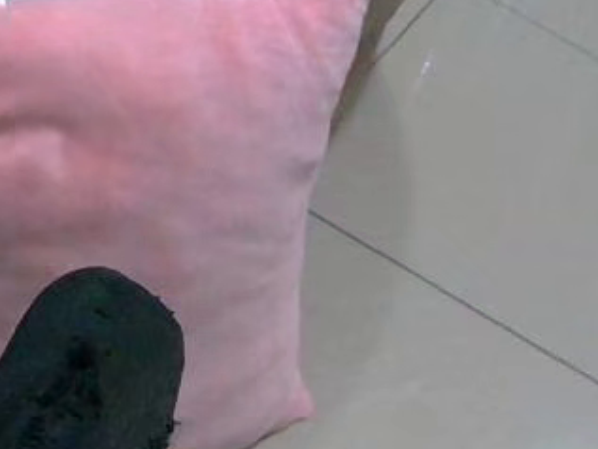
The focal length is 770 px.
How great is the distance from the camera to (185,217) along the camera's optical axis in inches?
16.47

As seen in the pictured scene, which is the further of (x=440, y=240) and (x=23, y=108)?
(x=440, y=240)

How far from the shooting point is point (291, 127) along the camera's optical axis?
432mm

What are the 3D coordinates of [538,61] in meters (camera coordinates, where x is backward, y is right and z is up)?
(-1.070, 0.340, 0.231)

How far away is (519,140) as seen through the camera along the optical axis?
0.946 m

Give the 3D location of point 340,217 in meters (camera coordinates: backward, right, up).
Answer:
(-0.794, 0.044, 0.006)

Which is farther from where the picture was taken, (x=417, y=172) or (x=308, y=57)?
(x=417, y=172)

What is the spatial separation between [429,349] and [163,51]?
1.445 ft

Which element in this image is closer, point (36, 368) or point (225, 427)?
point (36, 368)

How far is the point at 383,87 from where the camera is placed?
0.939 metres

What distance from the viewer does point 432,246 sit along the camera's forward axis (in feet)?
2.637

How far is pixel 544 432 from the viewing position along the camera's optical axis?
694mm

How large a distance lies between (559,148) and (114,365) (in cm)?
94.7

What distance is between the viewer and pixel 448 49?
1.028 meters

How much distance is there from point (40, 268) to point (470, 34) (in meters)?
0.811

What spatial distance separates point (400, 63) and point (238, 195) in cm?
60.0

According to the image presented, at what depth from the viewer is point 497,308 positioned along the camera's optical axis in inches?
30.49

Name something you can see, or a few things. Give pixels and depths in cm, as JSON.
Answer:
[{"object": "pillow", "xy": [114, 172], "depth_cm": 38.7}]
